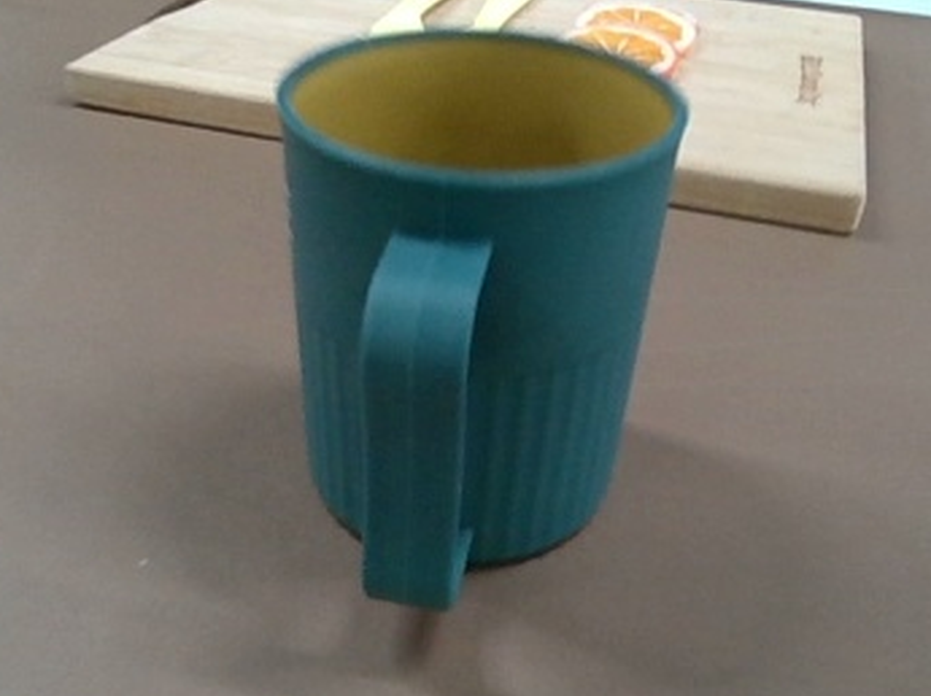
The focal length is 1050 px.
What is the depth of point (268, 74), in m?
0.45
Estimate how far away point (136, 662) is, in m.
0.21
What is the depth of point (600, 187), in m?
0.18
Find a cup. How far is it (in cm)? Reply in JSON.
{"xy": [492, 446], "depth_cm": 21.3}
